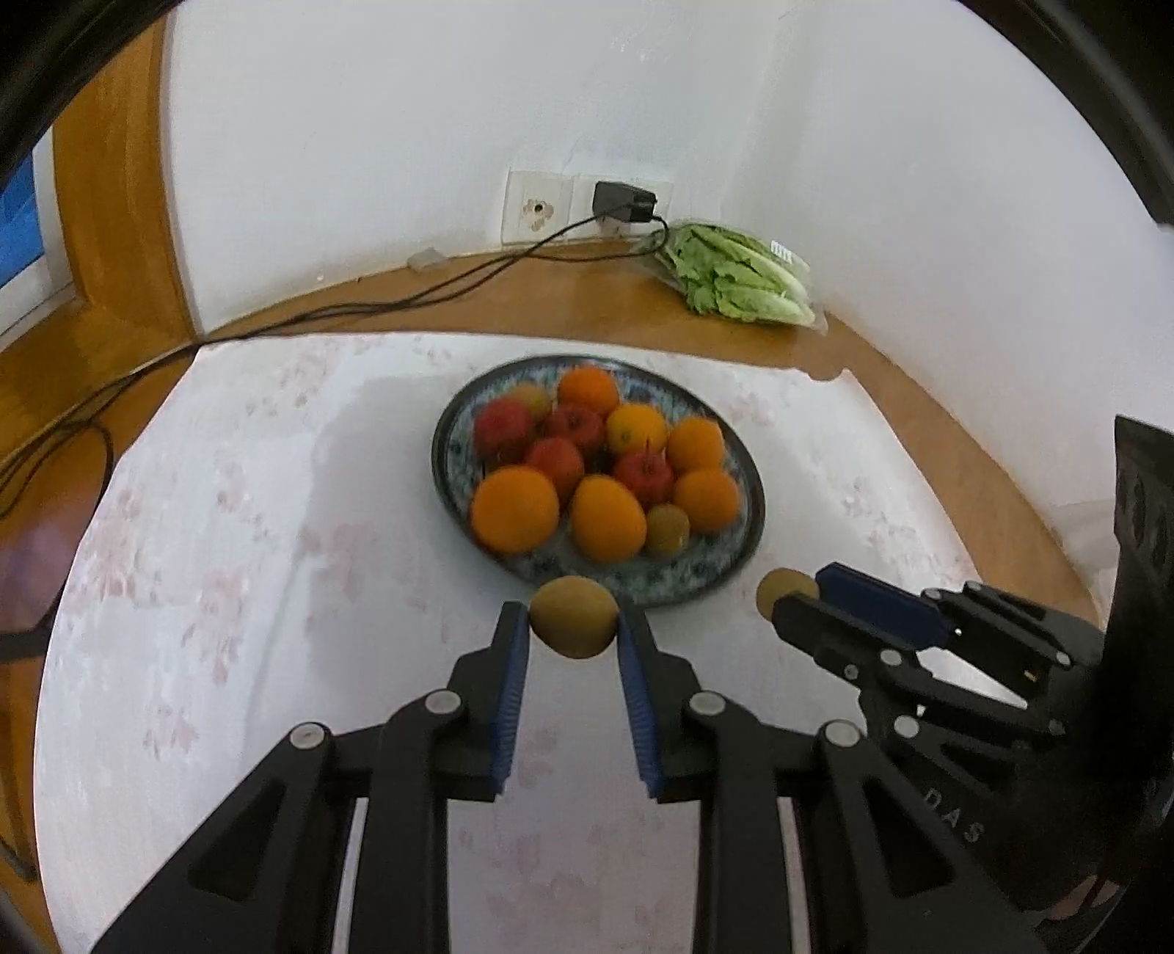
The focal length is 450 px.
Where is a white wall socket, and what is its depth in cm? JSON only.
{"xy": [536, 210], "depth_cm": 42.5}
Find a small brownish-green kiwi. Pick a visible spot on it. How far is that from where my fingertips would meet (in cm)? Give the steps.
Where the fingertips would meet: at (567, 618), depth ≈ 13.1 cm
Small brownish-green kiwi: at (572, 610), depth ≈ 11.8 cm
Ahead = object depth − fingertip depth = 11.8 − 13.1 = -1.3 cm
Right of the fingertips ≈ 0.1 cm
Down from the fingertips ≈ -0.5 cm
Total distance = √(ahead² + right² + down²) = √((-1.3)² + 0.1² + (-0.5)²) = 1.4 cm
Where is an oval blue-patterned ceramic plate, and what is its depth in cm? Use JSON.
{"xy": [711, 558], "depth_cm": 20.5}
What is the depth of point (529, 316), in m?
0.35
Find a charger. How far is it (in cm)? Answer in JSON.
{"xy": [617, 200], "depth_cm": 42.6}
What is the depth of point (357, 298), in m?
0.34
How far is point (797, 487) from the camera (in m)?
0.27
